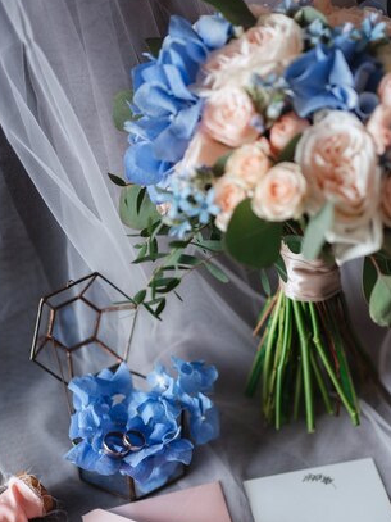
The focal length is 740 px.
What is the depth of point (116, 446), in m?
0.93
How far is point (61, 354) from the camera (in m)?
1.10
